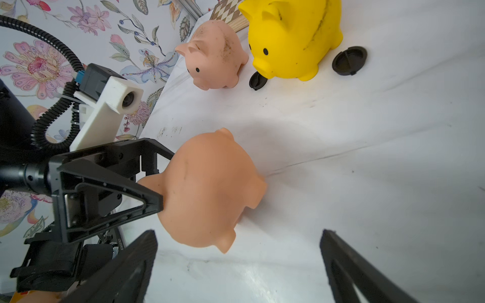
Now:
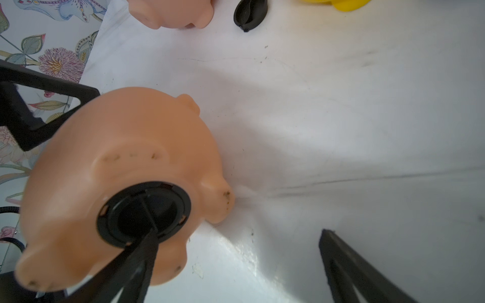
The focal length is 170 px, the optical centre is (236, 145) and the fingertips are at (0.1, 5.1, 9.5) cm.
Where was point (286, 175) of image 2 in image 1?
[274, 163]
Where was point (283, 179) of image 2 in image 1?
[273, 165]
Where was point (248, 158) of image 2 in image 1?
[255, 157]
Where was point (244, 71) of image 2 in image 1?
[254, 111]
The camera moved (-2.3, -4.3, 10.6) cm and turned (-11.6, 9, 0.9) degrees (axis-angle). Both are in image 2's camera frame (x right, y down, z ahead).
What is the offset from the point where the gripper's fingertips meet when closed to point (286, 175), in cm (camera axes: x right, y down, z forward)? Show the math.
Match in image 1: (274, 163)
Lens distortion: small
Without the rotation = (274, 163) rotated by (11.6, -9, -0.9) degrees = (247, 128)
Disparity in y = 128 − 175 = -47 px
Pixels from centre = 128 − 145 = -17 px
Depth = (focal length × move down − pixels from centre × move ahead) ÷ disparity = (170 × (-4.3) − (-17) × 10.6) ÷ (-47) = (-731 − (-180.2)) ÷ (-47) = -550.8 ÷ (-47) = 11.7 cm
Right of the camera ≈ 3.4 cm
Down from the camera ≈ 1.9 cm
Offset = (right, down, depth) − fingertips = (3.4, 1.9, 11.7) − (0.1, 5.1, 9.5) = (3.3, -3.2, 2.2) cm
Would closing now pinch that exact spot? no
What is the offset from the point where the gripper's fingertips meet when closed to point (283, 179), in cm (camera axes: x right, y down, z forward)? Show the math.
Match in image 1: (273, 165)
Lens distortion: small
Without the rotation = (273, 165) rotated by (11.6, -9, -0.9) degrees = (246, 130)
Disparity in y = 130 − 179 = -49 px
Pixels from centre = 130 − 145 = -15 px
Depth = (focal length × move down − pixels from centre × move ahead) ÷ disparity = (170 × (-4.3) − (-15) × 10.6) ÷ (-49) = (-731 − (-159)) ÷ (-49) = -572 ÷ (-49) = 11.7 cm
Right of the camera = (x − centre x) × depth ÷ focal length = (283 − 236) × 11.7 ÷ 170 = 3.2 cm
Down from the camera = (y − centre y) × depth ÷ focal length = (179 − 145) × 11.7 ÷ 170 = 2.3 cm
Offset = (right, down, depth) − fingertips = (3.2, 2.3, 11.7) − (0.1, 5.1, 9.5) = (3.1, -2.8, 2.2) cm
Would closing now pinch that exact spot? no
